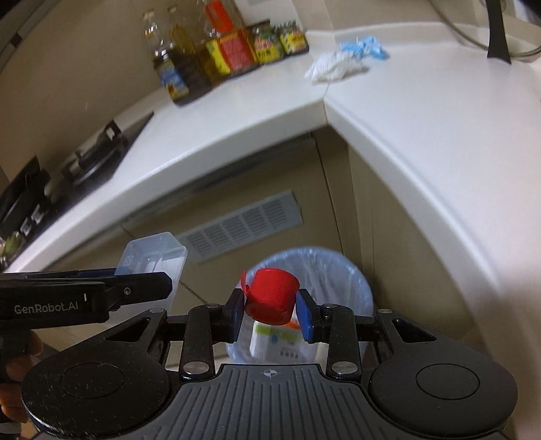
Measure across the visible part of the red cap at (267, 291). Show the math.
True size ≈ 3.3 cm
Endpoints: (259, 321), (274, 268)
Apparent size = √((274 − 259)² + (321 − 268)²) = 55 px
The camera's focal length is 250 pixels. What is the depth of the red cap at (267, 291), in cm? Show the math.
Distance = focal length × true size ÷ apparent size = 250 × 3.3 ÷ 55 = 15.0 cm
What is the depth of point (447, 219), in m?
0.122
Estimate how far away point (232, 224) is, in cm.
43.7
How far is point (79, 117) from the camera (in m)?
0.694
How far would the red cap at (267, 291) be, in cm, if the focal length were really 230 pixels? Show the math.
Distance = focal length × true size ÷ apparent size = 230 × 3.3 ÷ 55 = 13.8 cm
